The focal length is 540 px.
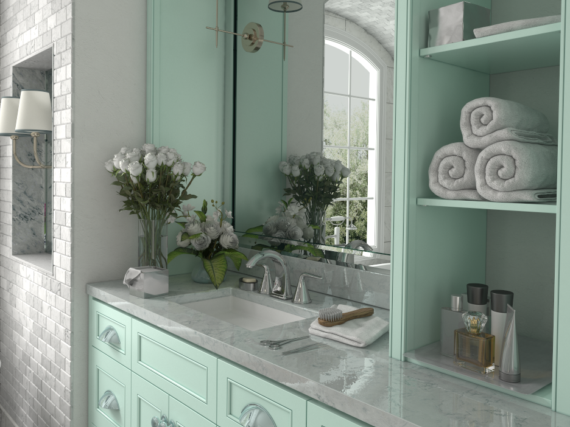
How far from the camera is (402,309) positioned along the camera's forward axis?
151cm

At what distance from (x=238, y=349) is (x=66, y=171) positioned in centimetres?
133

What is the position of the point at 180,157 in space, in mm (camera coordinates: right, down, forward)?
(-481, -260, 2477)

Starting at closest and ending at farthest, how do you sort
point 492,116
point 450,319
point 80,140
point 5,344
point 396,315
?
1. point 492,116
2. point 396,315
3. point 80,140
4. point 5,344
5. point 450,319

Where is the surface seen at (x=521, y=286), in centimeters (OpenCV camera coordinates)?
(74, 23, 170)

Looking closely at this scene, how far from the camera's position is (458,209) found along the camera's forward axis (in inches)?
65.4

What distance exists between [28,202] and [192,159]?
114cm

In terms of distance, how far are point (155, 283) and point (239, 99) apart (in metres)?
1.06

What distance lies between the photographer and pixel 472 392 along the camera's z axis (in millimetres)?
1311

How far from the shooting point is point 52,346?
2642mm

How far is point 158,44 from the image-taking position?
2568 millimetres

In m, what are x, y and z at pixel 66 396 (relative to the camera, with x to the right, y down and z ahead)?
(-1.00, 0.84, 2.52)

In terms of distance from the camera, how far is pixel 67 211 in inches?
96.6

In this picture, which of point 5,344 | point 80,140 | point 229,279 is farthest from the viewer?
point 5,344

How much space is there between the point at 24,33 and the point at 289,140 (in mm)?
1613

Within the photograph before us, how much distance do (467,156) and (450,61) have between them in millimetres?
329

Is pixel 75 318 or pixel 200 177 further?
pixel 200 177

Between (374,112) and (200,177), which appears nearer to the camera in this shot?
(374,112)

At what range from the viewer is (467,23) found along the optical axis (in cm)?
139

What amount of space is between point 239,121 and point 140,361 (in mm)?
1274

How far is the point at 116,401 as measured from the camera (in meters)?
2.29

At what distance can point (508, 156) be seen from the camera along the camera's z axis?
1314mm

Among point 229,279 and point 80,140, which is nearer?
point 80,140
